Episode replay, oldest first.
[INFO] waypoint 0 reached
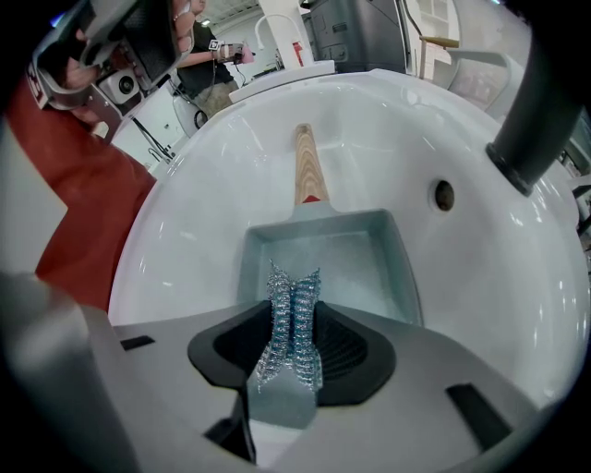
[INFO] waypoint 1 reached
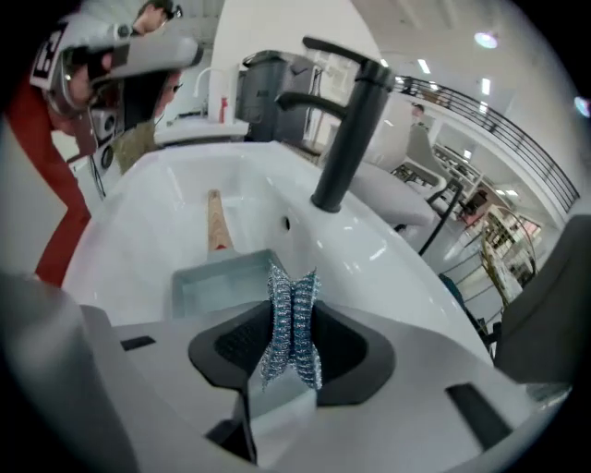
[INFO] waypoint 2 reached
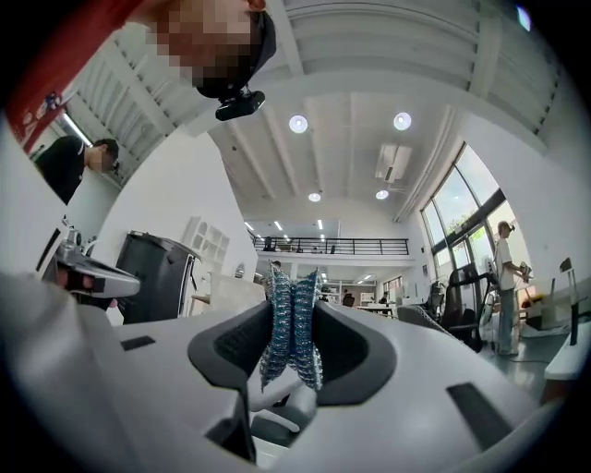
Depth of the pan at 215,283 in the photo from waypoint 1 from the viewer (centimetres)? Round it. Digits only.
19
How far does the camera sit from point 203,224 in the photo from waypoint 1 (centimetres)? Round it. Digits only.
25
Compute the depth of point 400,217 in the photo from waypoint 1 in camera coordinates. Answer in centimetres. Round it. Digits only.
40
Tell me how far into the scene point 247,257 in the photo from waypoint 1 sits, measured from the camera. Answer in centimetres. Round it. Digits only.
21
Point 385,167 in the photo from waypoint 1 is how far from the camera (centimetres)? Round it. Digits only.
68
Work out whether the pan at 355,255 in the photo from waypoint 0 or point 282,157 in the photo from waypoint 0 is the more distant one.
point 282,157 in the photo from waypoint 0
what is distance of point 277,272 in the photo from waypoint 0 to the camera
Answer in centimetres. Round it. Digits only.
10
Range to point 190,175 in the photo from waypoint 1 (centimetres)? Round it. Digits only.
25
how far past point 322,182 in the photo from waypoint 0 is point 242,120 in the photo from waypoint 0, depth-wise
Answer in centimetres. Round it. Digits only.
6
